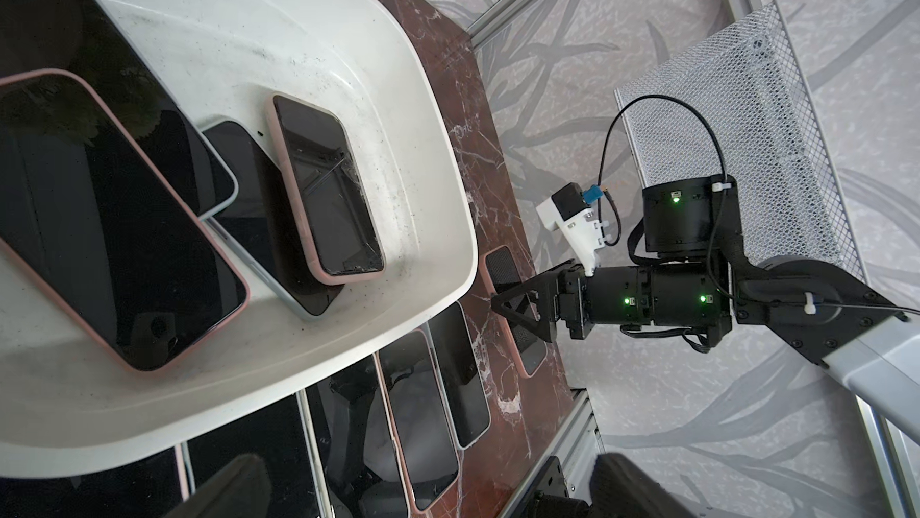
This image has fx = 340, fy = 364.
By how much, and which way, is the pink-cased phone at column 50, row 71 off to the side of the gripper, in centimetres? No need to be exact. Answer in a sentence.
Measured sideways from the fingers, the position of the pink-cased phone at column 50, row 71 is 19 cm to the left.
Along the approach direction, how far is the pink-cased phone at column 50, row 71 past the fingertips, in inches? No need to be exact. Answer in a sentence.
The remaining forward travel before the fingers are even with the pink-cased phone at column 50, row 71 is 6 in.
